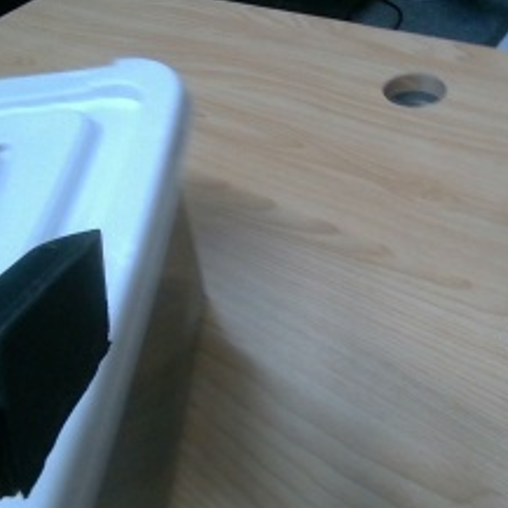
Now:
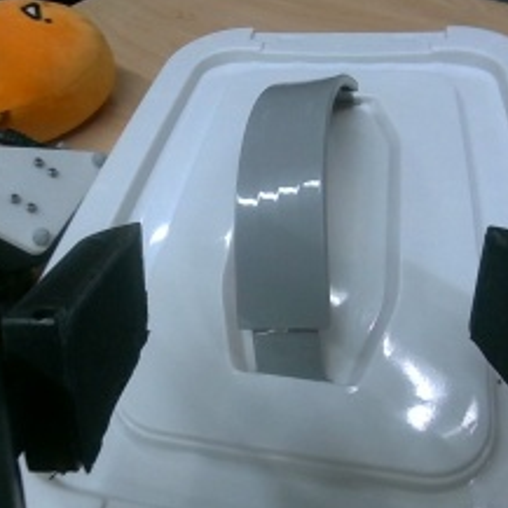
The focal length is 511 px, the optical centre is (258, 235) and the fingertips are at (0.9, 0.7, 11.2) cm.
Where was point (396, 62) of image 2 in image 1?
[63, 101]
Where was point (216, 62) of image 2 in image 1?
out of view
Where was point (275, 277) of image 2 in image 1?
out of view
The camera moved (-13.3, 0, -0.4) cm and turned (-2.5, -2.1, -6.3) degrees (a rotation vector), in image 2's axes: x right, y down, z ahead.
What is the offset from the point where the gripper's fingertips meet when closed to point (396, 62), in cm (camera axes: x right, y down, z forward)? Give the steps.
Match in image 1: (63, 101)
Lens distortion: small
Without the rotation = (63, 101) rotated by (2.5, 2.1, 6.3) degrees = (99, 59)
Disparity in x = 99 − 396 = -297 px
Pixels from centre = 99 − 258 = -159 px
Depth = (focal length × move right − pixels from centre × move ahead) ÷ disparity = (511 × (-13.3) − (-159) × (-0.4)) ÷ (-297) = (-6796.3 − 63.6) ÷ (-297) = -6859.9 ÷ (-297) = 23.1 cm
Right of the camera = (x − centre x) × depth ÷ focal length = (396 − 258) × 23.1 ÷ 511 = 6.2 cm
Down from the camera = (y − centre y) × depth ÷ focal length = (62 − 235) × 23.1 ÷ 511 = -7.8 cm
From the fingertips = (right, down, depth) − fingertips = (6.2, -7.8, 23.1) − (0.9, 0.7, 11.2) = (5.3, -8.5, 11.9) cm
Would the fingertips close on that exact spot? no
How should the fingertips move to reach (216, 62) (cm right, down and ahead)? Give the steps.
Match in image 1: out of view, so can't triangulate
Depth by eye ≈ 24.0 cm
Right of the camera = (x − centre x) × depth ÷ focal length = (216 − 258) × 24.0 ÷ 511 = -2.0 cm
Down from the camera = (y − centre y) × depth ÷ focal length = (62 − 235) × 24.0 ÷ 511 = -8.1 cm
From the fingertips = (right, down, depth) − fingertips = (-2.0, -8.1, 24.0) − (0.9, 0.7, 11.2) = (-2.9, -8.8, 12.8) cm
Would the fingertips close on that exact spot? no
